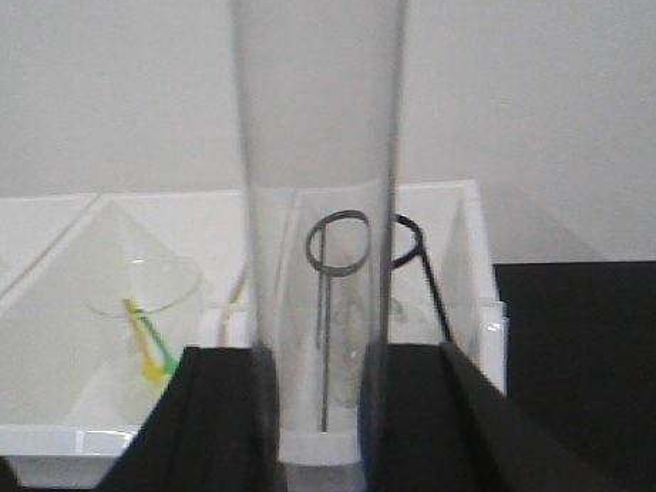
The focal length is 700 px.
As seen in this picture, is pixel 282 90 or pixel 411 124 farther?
pixel 411 124

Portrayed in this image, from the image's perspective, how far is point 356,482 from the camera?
0.319ft

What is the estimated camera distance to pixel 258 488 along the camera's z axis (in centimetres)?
9.1

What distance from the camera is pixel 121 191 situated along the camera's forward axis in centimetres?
66.6

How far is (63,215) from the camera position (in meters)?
0.61

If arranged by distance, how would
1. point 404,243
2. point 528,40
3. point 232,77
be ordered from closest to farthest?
point 404,243, point 528,40, point 232,77

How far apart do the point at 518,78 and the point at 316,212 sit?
1.706 ft

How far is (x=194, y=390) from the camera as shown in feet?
0.34

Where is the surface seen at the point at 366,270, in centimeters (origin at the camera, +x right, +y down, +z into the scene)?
(0.5, 0.3, 9.8)

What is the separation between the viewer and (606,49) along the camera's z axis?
551 millimetres

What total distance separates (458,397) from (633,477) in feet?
1.27

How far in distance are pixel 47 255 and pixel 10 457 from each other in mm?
151

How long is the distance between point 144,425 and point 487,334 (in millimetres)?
318

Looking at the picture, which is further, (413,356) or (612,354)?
(612,354)

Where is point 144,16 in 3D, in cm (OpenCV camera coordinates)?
(-15.5, -19.4, 58.1)

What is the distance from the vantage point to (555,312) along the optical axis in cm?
58.2

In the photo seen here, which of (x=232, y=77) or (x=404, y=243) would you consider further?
(x=232, y=77)

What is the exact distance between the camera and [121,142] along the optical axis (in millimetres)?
641

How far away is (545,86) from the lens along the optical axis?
0.57 m

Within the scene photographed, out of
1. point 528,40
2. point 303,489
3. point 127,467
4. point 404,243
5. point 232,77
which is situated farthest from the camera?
point 232,77

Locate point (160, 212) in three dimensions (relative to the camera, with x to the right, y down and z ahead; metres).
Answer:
(-0.143, -0.028, 0.594)

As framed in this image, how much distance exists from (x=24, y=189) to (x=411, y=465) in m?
0.67
